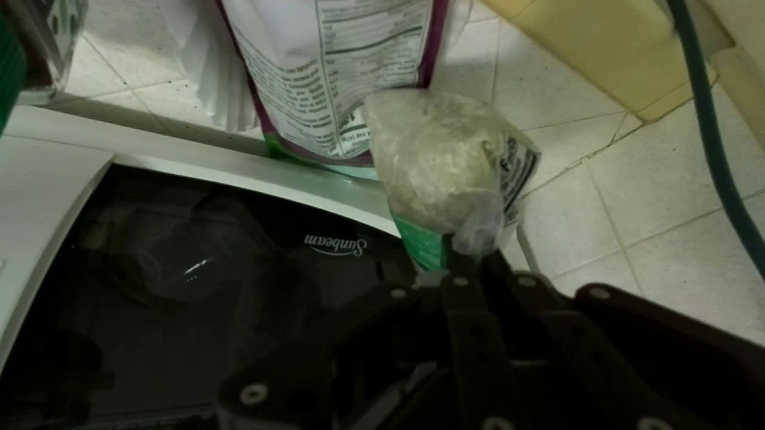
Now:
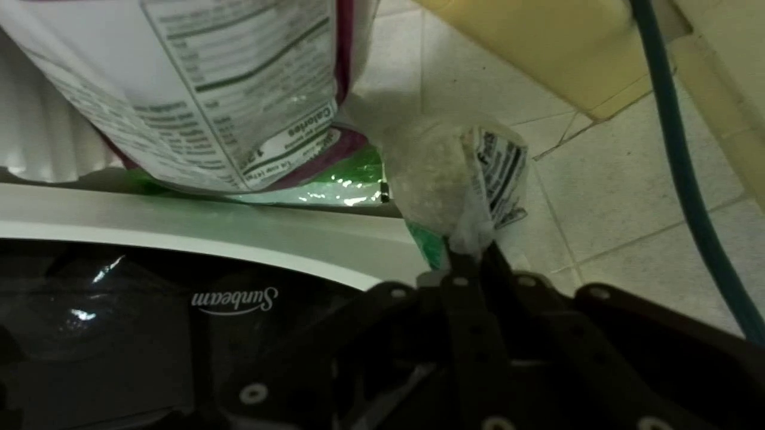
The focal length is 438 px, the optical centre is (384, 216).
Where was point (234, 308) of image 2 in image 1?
[334, 250]
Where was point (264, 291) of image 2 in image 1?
[356, 242]
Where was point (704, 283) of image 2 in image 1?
[740, 261]
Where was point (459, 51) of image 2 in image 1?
[526, 52]
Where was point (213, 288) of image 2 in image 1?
[319, 233]
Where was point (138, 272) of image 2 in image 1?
[264, 216]
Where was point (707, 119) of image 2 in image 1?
[746, 119]
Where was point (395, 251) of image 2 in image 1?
hidden
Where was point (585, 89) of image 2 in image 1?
[634, 91]
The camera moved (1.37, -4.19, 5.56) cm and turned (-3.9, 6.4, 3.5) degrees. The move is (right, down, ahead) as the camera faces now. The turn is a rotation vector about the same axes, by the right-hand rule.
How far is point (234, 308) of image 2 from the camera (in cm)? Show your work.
Match in image 1: (334, 250)
Lens distortion: small
Corrected for the turn = (334, 250) rotated by (3.9, -6.4, -3.5) degrees = (285, 225)
Shift in y = 225 - 308 = -83 px
Pixels from centre = 225 - 216 = 9 px
Depth = (focal length · move down - pixels from centre · move ahead) / shift = (438 · (-4.19) - 9 · 5.56) / (-83) = (-1835.22 - 50.04) / (-83) = -1885.26 / (-83) = 22.7 cm
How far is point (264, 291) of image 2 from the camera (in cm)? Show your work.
Match in image 1: (356, 242)
Lens distortion: small
Corrected for the turn = (356, 242) rotated by (3.9, -6.4, -3.5) degrees = (307, 215)
Shift in y = 215 - 291 = -76 px
Pixels from centre = 215 - 216 = -1 px
Depth = (focal length · move down - pixels from centre · move ahead) / shift = (438 · (-4.19) - (-1) · 5.56) / (-76) = (-1835.22 - (-5.56)) / (-76) = -1829.66 / (-76) = 24.1 cm
